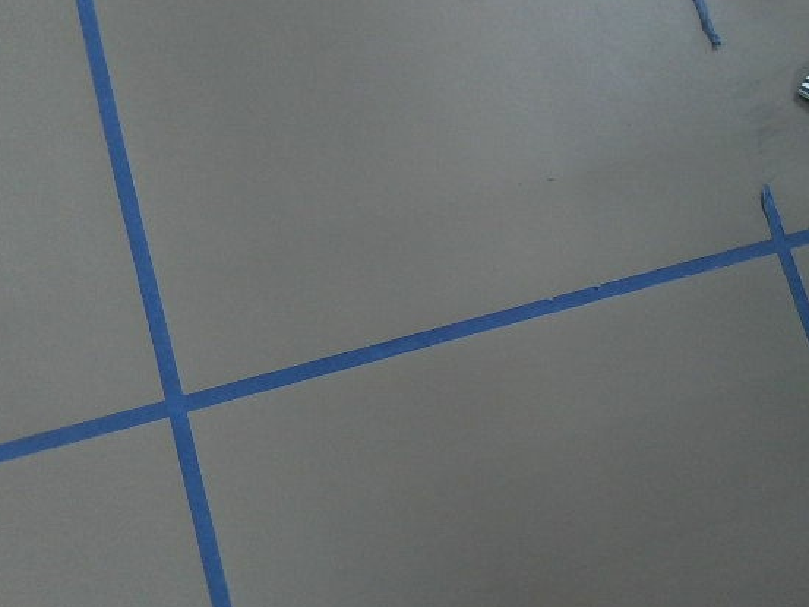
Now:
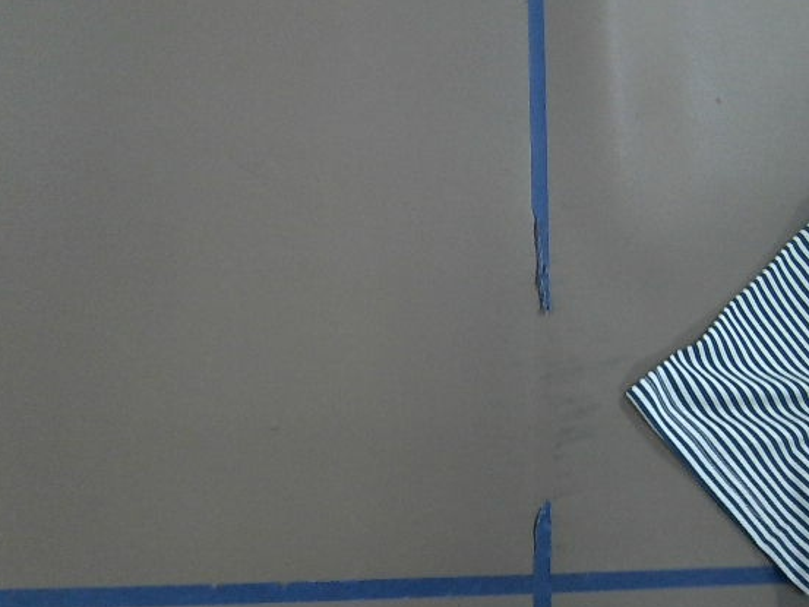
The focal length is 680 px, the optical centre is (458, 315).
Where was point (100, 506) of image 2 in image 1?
[472, 209]
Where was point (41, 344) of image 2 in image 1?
[392, 118]
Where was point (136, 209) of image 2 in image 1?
[415, 14]
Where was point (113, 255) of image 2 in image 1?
[413, 48]
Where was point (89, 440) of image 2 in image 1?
[449, 170]
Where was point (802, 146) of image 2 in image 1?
out of view
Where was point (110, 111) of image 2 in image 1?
out of view
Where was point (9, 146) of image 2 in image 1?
out of view
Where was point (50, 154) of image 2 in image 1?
out of view
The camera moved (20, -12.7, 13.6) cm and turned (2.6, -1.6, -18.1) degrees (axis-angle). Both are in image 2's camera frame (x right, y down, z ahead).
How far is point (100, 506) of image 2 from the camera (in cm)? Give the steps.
Same point in image 1: (472, 209)
Lens distortion: small
Corrected for the turn = (472, 209) rotated by (-2.6, 1.6, 18.1) degrees = (518, 252)
Parallax in x = 518 - 100 = 418 px
Pixels from centre = 518 - 458 = 60 px
Depth = (focal length * move right - pixels from centre * move ahead) / parallax = (680 * 20 - 60 * 13.6) / 418 = (13600 - 816) / 418 = 12784 / 418 = 30.6 cm
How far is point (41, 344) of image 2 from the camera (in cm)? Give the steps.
Same point in image 1: (392, 118)
Lens distortion: small
Corrected for the turn = (392, 118) rotated by (-2.6, 1.6, 18.1) degrees = (470, 143)
Parallax in x = 470 - 41 = 429 px
Pixels from centre = 470 - 458 = 12 px
Depth = (focal length * move right - pixels from centre * move ahead) / parallax = (680 * 20 - 12 * 13.6) / 429 = (13600 - 163.2) / 429 = 13436.8 / 429 = 31.3 cm
